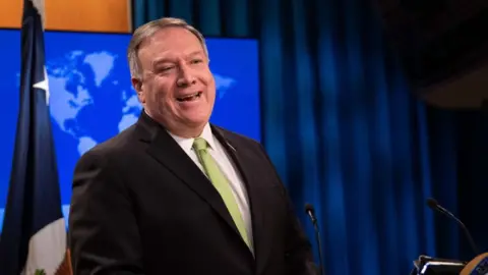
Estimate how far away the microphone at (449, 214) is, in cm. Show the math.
Opposite edges: (428, 198), (479, 251)
True span parallel to the image plane ≈ 36.1 cm
Span in the image = √((479 − 428)² + (251 − 198)²) = 74 px
Focal length ≈ 580 px
Depth = focal length × true span / span in the image = 580 × 36.1 / 74 = 282.9 cm
